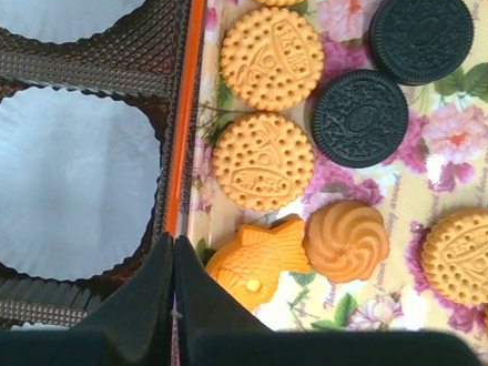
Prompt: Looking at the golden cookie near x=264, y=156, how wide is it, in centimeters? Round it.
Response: 5 cm or so.

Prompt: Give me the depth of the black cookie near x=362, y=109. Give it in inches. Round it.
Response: Roughly 9 in.

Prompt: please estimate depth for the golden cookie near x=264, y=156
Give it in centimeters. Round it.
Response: 23 cm.

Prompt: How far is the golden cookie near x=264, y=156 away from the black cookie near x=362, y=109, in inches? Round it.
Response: Close to 2 in.

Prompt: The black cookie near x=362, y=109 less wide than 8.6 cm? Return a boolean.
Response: True

